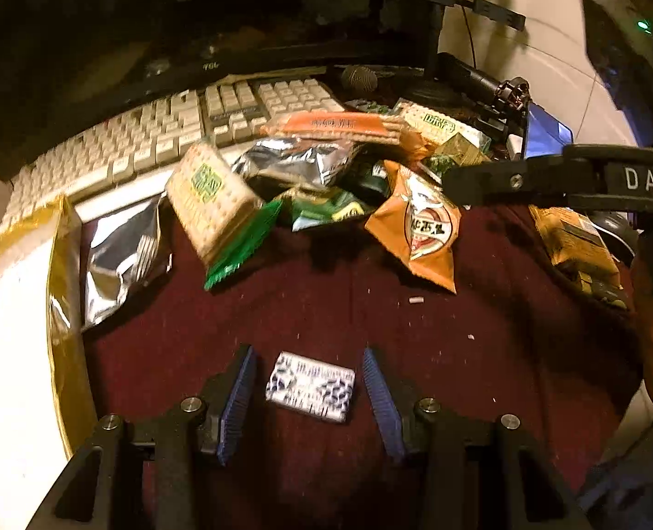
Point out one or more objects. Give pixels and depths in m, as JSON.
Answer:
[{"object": "small blue-and-white candy packet", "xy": [311, 387], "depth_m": 0.106}, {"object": "dark red cloth", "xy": [313, 309], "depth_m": 0.145}, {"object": "silver bag", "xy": [124, 253], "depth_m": 0.139}, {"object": "keyboard", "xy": [166, 139], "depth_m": 0.223}]

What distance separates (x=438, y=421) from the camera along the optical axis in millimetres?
68

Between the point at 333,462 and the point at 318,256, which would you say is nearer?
the point at 333,462

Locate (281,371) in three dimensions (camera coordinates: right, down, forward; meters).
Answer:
(-0.018, 0.044, 0.110)

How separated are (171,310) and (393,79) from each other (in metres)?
0.434

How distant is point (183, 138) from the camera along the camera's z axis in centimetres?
22.4

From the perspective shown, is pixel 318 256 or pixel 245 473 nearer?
pixel 245 473

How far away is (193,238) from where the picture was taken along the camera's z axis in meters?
0.152

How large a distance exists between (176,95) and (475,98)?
0.387 metres

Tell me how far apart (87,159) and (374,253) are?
0.307 metres

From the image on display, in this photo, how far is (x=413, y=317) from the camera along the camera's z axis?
0.465ft

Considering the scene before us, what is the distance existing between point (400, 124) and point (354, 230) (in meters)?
0.083

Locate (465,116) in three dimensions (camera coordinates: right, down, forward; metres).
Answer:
(0.184, -0.194, 0.299)

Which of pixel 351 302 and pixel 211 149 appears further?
pixel 211 149

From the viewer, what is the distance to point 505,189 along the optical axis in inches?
3.78

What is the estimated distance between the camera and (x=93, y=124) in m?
0.237

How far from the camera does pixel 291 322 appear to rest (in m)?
0.139

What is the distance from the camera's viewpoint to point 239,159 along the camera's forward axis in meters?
0.179
